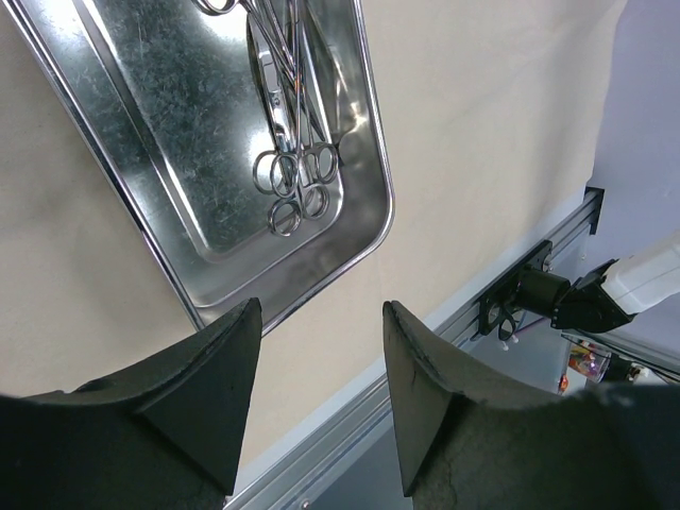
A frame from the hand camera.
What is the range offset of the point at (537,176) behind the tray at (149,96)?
0.35m

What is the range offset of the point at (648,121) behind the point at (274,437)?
0.32m

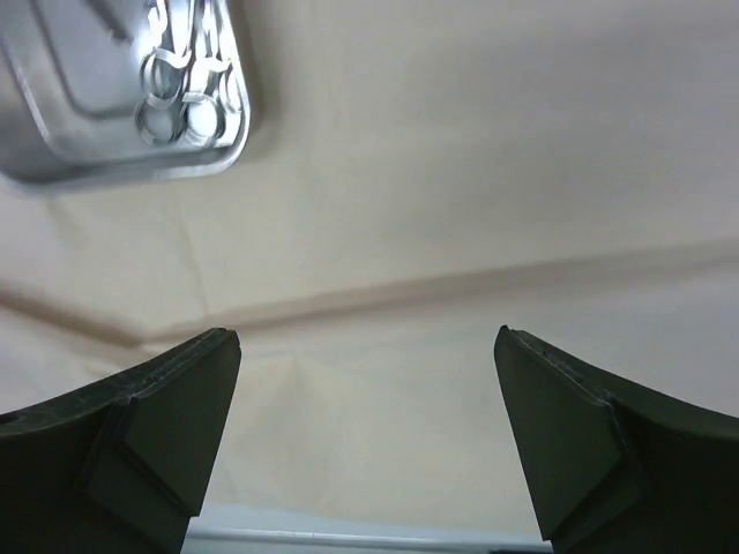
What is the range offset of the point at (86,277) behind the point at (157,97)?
0.06m

